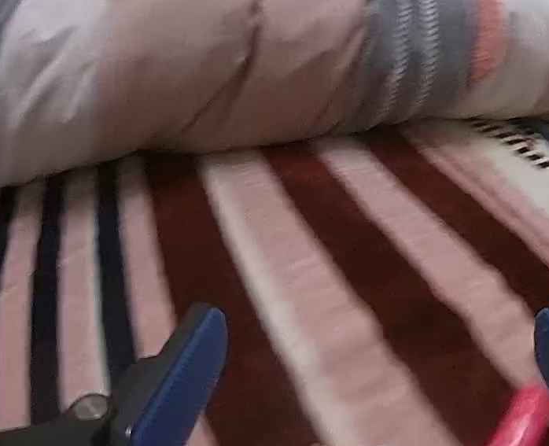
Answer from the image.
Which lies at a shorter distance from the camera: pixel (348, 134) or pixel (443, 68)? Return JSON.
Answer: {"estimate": "pixel (443, 68)"}
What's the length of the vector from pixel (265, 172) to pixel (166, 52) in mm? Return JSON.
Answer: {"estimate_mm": 190}
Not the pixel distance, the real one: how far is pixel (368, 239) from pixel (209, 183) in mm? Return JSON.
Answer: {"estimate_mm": 204}
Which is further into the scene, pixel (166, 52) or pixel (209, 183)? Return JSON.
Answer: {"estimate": "pixel (209, 183)"}
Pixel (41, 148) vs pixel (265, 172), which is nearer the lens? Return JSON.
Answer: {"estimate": "pixel (41, 148)"}
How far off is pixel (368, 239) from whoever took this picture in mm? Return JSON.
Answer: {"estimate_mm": 474}
